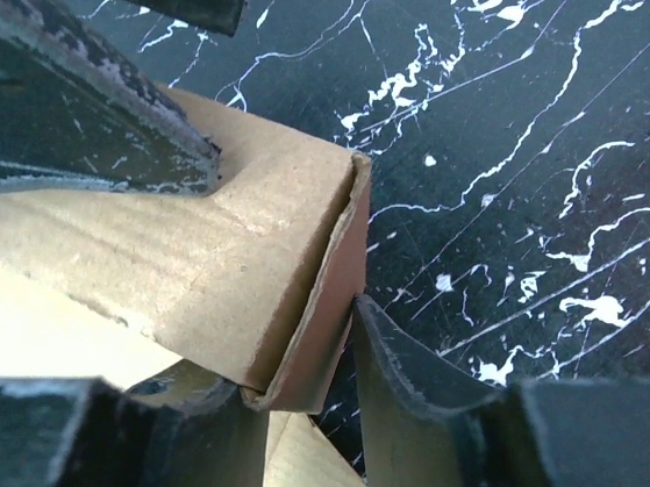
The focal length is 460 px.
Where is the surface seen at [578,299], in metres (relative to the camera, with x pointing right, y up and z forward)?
(0.090, -0.020, 0.161)

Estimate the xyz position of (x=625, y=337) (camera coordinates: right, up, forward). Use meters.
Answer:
(0.104, -0.033, 0.156)

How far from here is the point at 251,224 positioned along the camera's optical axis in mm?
87

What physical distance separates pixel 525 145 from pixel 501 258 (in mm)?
46

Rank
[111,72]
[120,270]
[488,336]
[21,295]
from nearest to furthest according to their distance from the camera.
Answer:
[111,72], [120,270], [488,336], [21,295]

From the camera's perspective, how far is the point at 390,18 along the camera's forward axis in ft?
0.65

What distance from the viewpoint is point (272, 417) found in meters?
0.16

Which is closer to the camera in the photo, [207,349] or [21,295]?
[207,349]

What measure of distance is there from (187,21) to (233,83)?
0.293ft

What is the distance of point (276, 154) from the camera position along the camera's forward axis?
91mm

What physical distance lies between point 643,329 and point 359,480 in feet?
0.36

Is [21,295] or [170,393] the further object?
[21,295]

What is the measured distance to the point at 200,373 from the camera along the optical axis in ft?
0.27

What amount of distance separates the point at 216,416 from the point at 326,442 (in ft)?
0.36

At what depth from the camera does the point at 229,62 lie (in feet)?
0.67

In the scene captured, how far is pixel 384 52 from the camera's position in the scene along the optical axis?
19.4cm

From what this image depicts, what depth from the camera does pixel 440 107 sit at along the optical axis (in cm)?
18.5

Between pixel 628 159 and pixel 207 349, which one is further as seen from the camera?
pixel 628 159

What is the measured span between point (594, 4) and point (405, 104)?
0.09 meters

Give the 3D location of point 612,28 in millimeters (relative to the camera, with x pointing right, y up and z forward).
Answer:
(115, 86, 183)

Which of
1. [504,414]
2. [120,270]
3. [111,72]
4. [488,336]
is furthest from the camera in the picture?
[488,336]

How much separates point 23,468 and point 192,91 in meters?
0.20

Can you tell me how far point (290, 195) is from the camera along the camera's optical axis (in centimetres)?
8.8
